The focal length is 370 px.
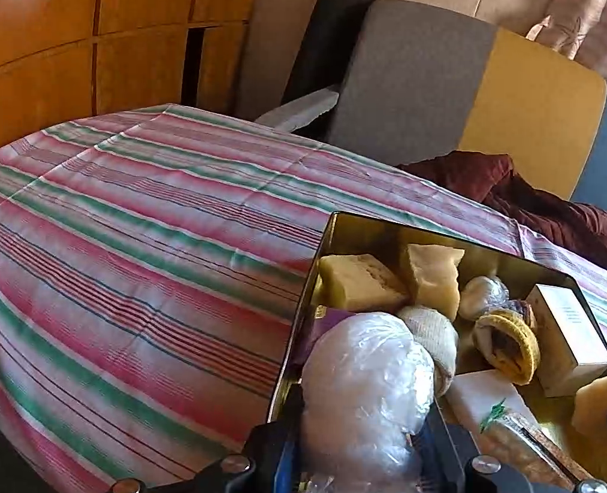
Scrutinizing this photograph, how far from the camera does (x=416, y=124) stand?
3.254ft

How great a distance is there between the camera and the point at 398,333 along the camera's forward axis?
11.6 centimetres

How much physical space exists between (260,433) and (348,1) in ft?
4.09

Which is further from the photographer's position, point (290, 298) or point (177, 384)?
point (290, 298)

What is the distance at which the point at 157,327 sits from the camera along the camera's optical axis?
0.28 metres

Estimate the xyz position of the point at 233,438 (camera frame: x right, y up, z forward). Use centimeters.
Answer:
(-4.9, -12.0, 21.0)

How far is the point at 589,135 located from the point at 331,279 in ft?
3.32

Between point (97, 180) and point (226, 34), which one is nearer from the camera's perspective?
point (97, 180)

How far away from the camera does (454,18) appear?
2.856 ft

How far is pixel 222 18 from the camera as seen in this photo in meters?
1.11

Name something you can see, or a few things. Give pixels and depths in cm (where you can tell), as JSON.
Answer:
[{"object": "striped cloth", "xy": [127, 261], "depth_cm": 33.4}, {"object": "clear plastic bag", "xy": [367, 405]}]

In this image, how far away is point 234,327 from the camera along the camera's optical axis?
0.943 feet

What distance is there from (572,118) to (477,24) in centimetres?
39.0

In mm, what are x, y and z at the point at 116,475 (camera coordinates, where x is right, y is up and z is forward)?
(-124, -134, 176)

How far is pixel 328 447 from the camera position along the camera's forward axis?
0.09 metres

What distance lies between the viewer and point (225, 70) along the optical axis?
4.141 feet

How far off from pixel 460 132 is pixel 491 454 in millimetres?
965

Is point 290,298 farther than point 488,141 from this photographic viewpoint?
No
